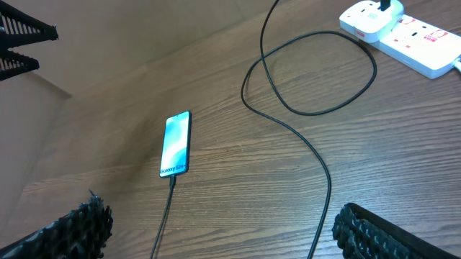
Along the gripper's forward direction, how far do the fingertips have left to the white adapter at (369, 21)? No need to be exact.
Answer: 14in
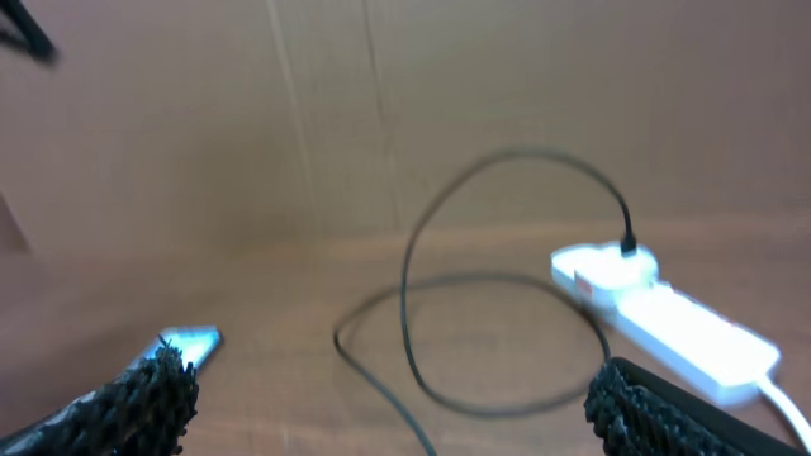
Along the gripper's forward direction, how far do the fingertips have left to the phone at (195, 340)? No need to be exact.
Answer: 11in
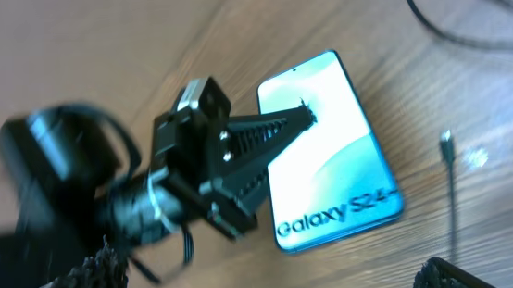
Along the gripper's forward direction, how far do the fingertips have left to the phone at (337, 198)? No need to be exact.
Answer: 3in
